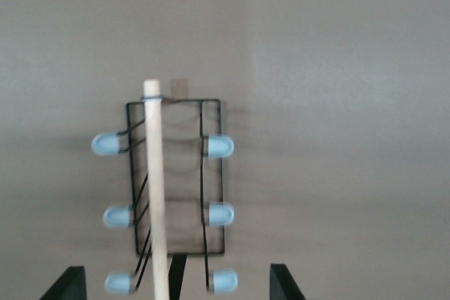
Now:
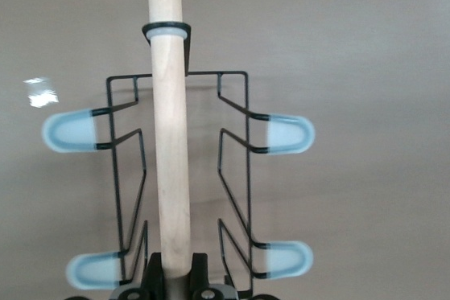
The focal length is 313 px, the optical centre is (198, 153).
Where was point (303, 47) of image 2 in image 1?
[403, 94]
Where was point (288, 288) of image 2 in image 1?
[345, 288]
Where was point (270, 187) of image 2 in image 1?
[349, 203]
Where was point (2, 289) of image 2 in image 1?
[114, 242]
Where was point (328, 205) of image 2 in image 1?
[393, 227]
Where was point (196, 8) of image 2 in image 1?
[322, 46]
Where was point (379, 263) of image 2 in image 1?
[426, 284]
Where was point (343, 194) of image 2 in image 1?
[408, 220]
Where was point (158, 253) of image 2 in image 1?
on the gripper
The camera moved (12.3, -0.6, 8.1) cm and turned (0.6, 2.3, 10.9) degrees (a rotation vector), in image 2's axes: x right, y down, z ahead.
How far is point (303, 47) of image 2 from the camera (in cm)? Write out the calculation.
In image 1: (403, 94)
Lens distortion: small
Corrected for the turn = (403, 94) rotated by (-0.6, -2.3, -10.9) degrees = (371, 63)
Parallax in x = 371 - 303 = 68 px
Pixels from centre = 371 - 198 = 173 px
Depth = (focal length * move right - pixels from centre * move ahead) / parallax = (313 * 12.3 - 173 * 8.1) / 68 = (3849.9 - 1401.3) / 68 = 2448.6 / 68 = 36.0 cm
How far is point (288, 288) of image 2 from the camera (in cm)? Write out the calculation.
In image 1: (345, 288)
Lens distortion: small
Corrected for the turn = (345, 288) rotated by (-0.6, -2.3, -10.9) degrees = (353, 261)
Parallax in x = 353 - 288 = 65 px
Pixels from centre = 353 - 198 = 155 px
Depth = (focal length * move right - pixels from centre * move ahead) / parallax = (313 * 12.3 - 155 * 8.1) / 65 = (3849.9 - 1255.5) / 65 = 2594.4 / 65 = 39.9 cm
